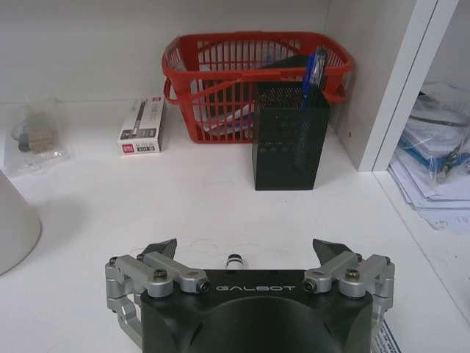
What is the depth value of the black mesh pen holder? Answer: 0.304 meters
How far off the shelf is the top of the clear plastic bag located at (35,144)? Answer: 0.017 meters
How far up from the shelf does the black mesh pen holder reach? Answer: 0.109 meters
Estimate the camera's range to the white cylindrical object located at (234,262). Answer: 0.263 meters
